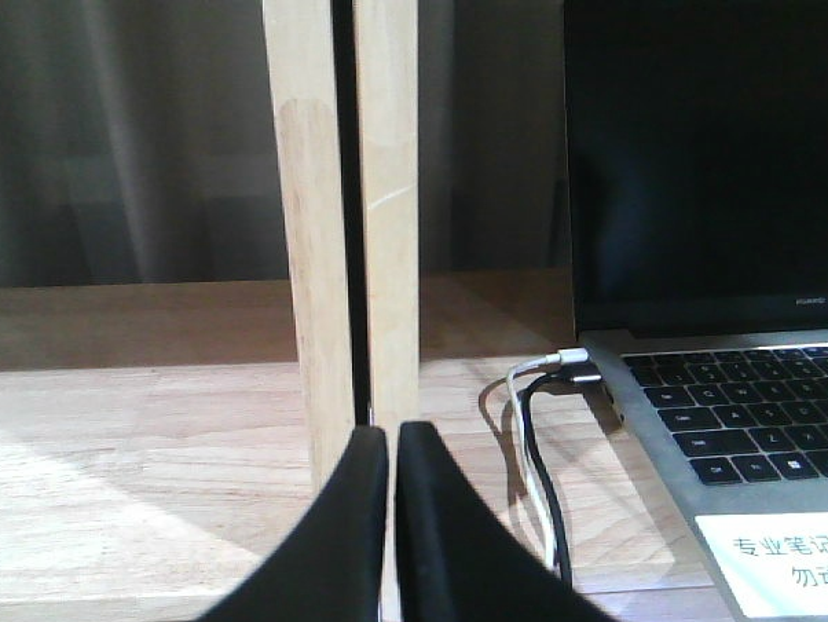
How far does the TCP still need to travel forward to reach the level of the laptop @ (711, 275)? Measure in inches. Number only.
12.4
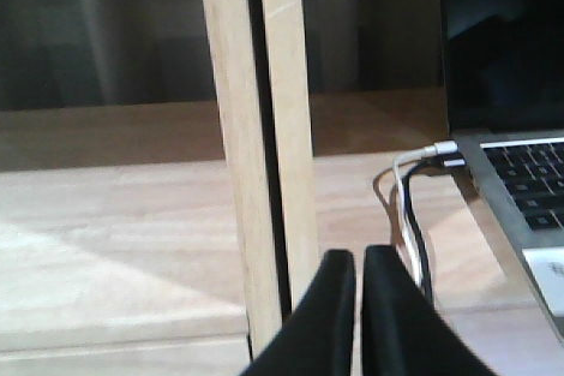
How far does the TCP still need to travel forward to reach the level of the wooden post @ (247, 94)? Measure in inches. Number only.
6.5
